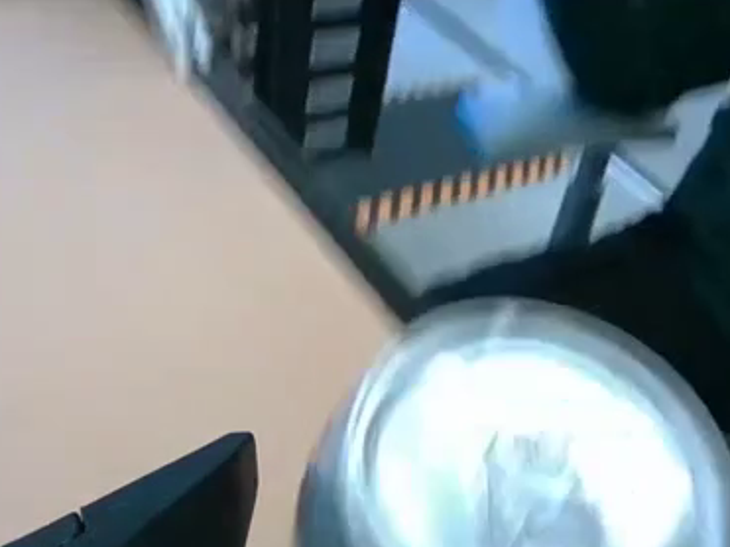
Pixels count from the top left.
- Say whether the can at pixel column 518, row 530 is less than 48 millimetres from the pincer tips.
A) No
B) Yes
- B
